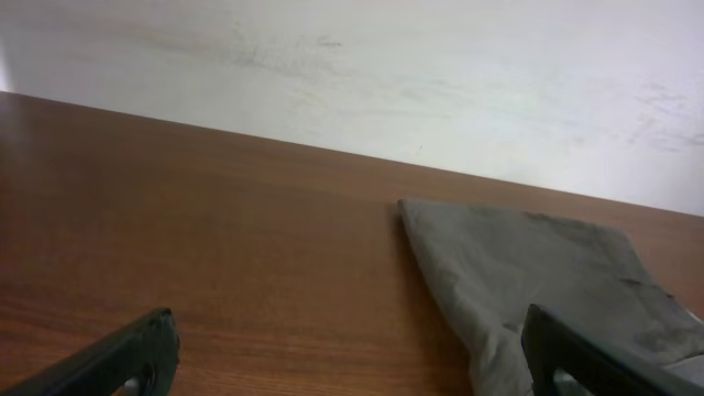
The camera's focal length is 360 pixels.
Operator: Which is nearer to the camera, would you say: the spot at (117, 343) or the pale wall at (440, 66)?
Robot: the spot at (117, 343)
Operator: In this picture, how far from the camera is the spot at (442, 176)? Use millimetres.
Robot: 610 mm
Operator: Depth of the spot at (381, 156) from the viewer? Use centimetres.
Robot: 62.6 cm
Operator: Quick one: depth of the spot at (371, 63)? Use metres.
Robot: 0.547 m
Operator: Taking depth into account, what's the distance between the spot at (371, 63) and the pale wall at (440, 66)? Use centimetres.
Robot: 10.7 cm
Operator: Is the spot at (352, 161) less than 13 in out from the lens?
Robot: no
